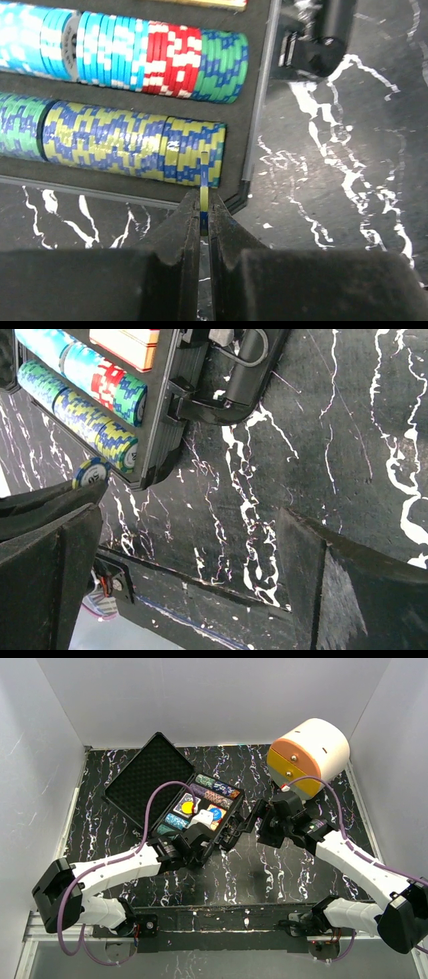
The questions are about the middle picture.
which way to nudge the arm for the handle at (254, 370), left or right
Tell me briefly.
right

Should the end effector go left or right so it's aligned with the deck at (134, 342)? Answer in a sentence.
It's left for the deck at (134, 342).

